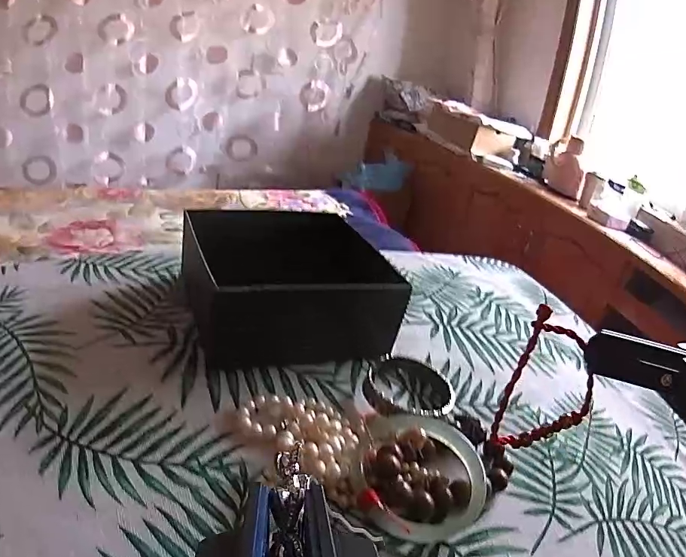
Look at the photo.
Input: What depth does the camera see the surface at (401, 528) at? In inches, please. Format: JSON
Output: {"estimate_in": 7}
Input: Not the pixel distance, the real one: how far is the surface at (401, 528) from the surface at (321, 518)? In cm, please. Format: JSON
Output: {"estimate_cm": 11}
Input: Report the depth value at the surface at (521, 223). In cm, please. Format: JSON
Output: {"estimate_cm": 158}
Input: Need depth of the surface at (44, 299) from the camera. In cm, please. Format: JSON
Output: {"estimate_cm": 29}
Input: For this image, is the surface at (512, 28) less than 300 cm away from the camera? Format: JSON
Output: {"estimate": true}
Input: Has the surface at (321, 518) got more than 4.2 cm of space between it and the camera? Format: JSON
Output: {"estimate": true}
